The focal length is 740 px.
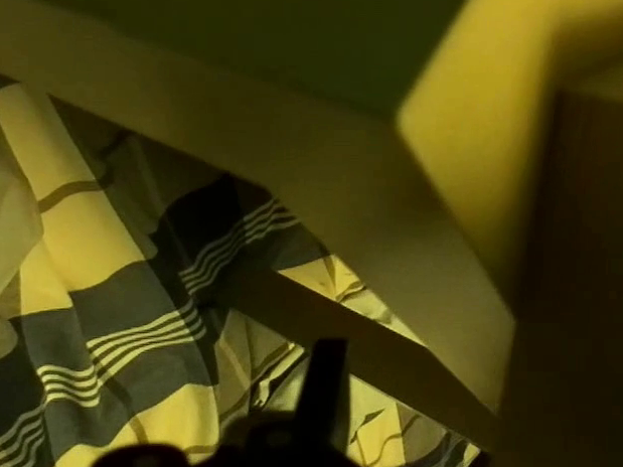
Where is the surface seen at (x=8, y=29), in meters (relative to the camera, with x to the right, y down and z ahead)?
(-0.057, -0.039, 0.154)

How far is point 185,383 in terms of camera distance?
66.6cm

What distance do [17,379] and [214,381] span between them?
8.28 inches

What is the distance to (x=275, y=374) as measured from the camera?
775 millimetres

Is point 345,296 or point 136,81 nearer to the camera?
point 136,81

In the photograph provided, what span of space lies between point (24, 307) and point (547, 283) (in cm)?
46.3

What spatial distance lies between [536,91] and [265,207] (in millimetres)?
617

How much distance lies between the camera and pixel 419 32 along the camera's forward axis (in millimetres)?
79

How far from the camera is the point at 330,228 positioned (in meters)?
0.14

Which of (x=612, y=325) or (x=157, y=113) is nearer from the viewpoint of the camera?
(x=612, y=325)

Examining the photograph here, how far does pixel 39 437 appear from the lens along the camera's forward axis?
1.814 feet

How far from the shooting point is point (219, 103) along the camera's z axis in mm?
110

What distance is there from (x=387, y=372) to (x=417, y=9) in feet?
1.89

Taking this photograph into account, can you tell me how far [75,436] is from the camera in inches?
24.05

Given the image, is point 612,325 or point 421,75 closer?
point 421,75

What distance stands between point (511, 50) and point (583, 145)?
21mm

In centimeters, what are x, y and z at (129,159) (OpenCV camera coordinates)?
(-13.1, -5.3, 56.5)

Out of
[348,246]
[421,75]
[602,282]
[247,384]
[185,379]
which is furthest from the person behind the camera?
[247,384]

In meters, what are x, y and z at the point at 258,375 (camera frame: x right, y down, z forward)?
(-0.054, 0.147, 0.762)

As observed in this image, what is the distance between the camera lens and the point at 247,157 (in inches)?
5.15

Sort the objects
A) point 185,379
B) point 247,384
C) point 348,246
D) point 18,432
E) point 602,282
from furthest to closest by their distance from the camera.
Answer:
point 247,384
point 185,379
point 18,432
point 348,246
point 602,282

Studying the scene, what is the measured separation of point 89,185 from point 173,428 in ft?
0.86

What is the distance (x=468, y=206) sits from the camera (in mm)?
94
